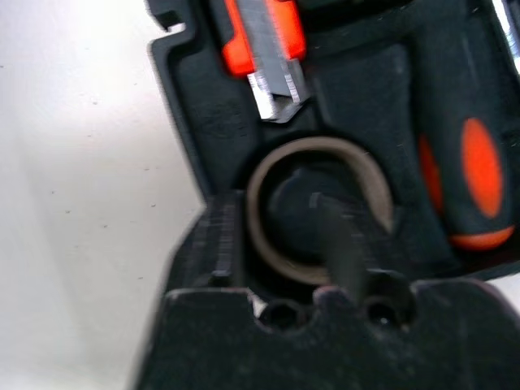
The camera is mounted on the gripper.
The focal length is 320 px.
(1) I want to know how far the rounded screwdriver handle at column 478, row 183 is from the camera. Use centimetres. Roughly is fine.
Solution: The camera is 10 centimetres from the rounded screwdriver handle at column 478, row 183.
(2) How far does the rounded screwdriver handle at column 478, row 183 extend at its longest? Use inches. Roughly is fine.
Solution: That's around 3 inches.
